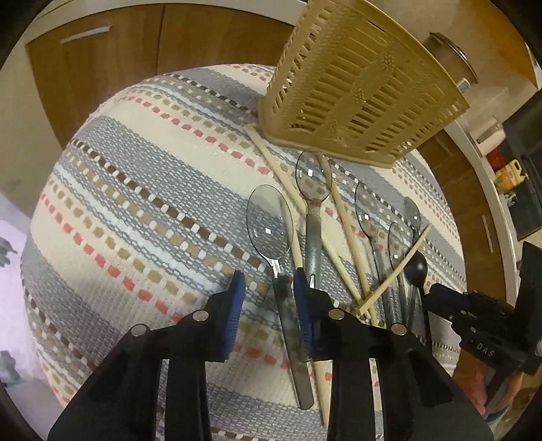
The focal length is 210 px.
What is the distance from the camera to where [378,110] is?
0.141 meters

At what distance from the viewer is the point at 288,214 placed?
6.37 inches

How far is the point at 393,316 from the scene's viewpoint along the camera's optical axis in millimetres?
163

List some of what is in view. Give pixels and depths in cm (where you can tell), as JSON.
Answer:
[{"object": "jar", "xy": [454, 58]}, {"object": "striped woven mat", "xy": [136, 190], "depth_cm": 12.6}, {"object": "beige slotted utensil basket", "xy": [356, 81], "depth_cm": 11.6}, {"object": "clear spoon", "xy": [271, 224]}]

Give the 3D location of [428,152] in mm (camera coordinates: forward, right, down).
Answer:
(516, 520, -237)

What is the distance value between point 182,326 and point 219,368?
62 mm

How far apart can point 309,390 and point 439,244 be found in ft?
0.884

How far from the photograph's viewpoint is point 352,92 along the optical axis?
0.412 feet

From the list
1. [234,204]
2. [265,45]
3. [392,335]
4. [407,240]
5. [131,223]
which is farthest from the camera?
[265,45]

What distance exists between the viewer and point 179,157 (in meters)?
0.146

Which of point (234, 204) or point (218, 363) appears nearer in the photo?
point (218, 363)

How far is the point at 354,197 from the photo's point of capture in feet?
0.636

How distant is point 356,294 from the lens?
154 millimetres

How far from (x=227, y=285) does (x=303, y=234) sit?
0.069m

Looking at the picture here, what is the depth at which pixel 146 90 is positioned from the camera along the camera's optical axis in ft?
0.509

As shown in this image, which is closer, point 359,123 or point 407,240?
point 359,123

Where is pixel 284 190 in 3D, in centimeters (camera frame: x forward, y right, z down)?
(16.8, 1.1, -2.8)

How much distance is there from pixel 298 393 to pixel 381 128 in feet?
0.772
